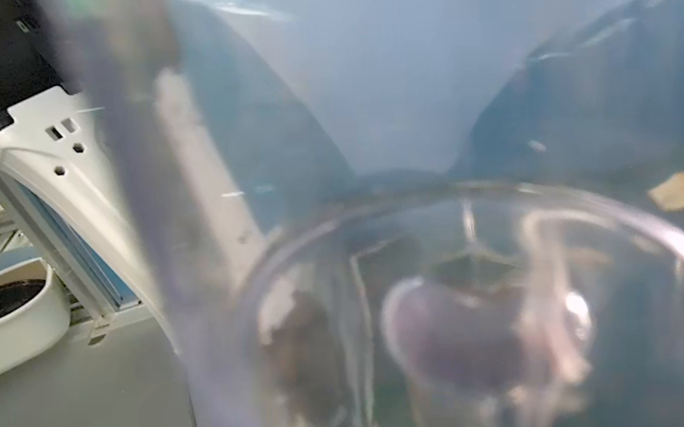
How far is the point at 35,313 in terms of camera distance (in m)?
0.729

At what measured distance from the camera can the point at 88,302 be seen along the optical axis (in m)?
0.777

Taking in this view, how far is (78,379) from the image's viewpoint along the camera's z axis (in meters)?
0.688

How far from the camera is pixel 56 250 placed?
742 mm

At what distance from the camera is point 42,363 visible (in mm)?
738
